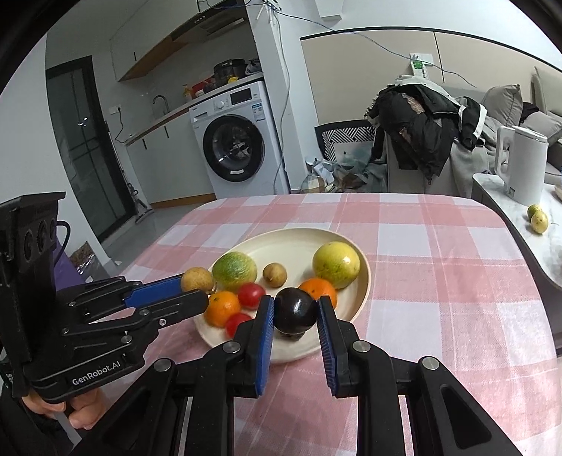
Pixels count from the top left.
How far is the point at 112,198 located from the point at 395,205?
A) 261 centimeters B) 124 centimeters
A)
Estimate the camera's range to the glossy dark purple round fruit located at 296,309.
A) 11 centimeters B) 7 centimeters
A)
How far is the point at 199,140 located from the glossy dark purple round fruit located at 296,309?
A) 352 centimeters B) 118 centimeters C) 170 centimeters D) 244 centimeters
C)
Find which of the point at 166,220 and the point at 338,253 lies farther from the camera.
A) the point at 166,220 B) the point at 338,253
A)
